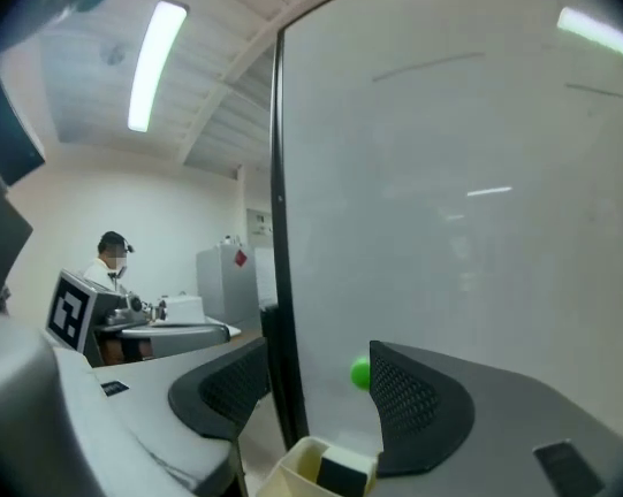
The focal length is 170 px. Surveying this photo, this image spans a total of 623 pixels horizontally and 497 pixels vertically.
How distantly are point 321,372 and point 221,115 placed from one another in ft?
8.725

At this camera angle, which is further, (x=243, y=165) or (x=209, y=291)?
(x=243, y=165)

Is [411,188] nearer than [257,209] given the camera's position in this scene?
Yes

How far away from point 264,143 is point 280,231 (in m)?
2.823

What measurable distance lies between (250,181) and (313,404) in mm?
3242

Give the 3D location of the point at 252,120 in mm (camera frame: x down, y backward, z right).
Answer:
(-1679, -1947, -779)

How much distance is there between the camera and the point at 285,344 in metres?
0.175

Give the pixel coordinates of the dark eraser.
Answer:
[343, 476]

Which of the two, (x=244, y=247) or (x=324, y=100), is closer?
(x=324, y=100)

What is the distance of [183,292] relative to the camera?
2.093 m

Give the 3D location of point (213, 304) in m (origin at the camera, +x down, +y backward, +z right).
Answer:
(0.682, -1.954, -1.215)

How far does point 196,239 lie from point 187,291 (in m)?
0.754

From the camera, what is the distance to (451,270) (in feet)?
0.330

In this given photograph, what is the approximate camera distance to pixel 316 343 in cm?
16.1

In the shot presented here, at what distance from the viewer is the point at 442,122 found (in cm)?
10.3

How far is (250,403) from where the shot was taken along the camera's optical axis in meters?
0.066

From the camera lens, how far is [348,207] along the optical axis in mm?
150

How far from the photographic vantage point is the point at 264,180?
3097mm
